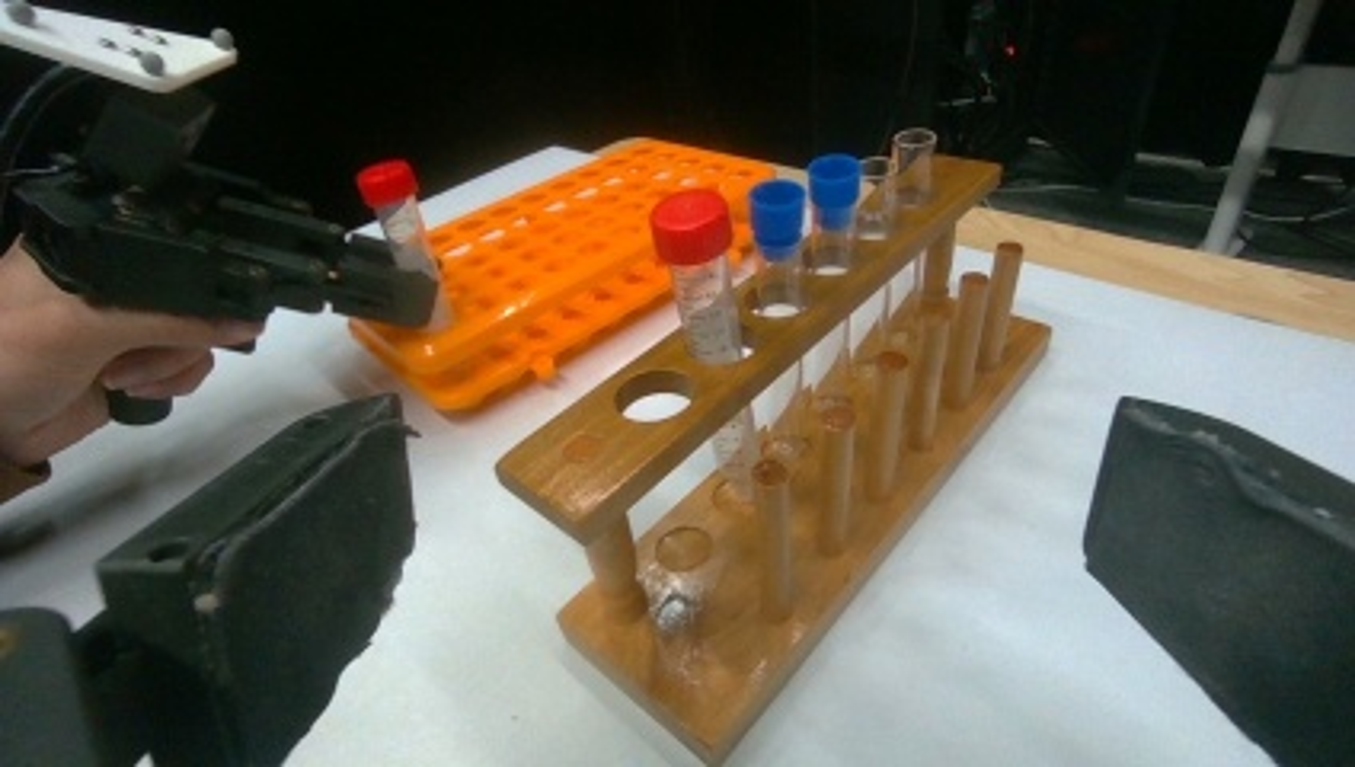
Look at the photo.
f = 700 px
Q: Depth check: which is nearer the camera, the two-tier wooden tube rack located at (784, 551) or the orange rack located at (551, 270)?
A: The two-tier wooden tube rack.
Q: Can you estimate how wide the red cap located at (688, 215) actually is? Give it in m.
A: 0.020 m.
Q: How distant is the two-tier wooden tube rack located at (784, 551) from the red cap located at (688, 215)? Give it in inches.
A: 3.7 in.
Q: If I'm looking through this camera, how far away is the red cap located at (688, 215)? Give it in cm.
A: 17.5 cm.
